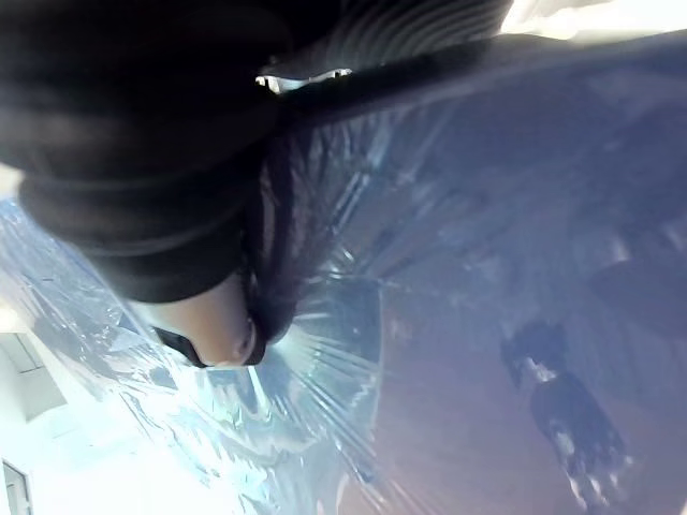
(1) Please compute the straight-line distance between the surface at <98, 165> and the surface at <114, 336>. I need it in centimetres. Just the number.
Solution: 14.8
(2) What depth would a depth sensor at the camera report for the surface at <587, 371> in centimetres? Just the number.
Solution: 7.3
(3) How far away does the surface at <114, 336> sit from the point where this was shot in centimetres? Just the number.
Solution: 17.0
(4) Depth estimate for the surface at <231, 147>, please. I need it in centimetres. Just the number.
Solution: 6.4
(5) What's the camera depth reading for the surface at <421, 140> in centimetres? Just the number.
Solution: 6.4
(6) From the camera, how far is the surface at <572, 320> in centimetres? Just the number.
Solution: 6.9
(7) How far does the camera sit from the surface at <98, 165> in centimetres? Just the number.
Solution: 5.4
(8) From the camera, how far is the surface at <556, 275> in centimetres? Just the number.
Solution: 6.5
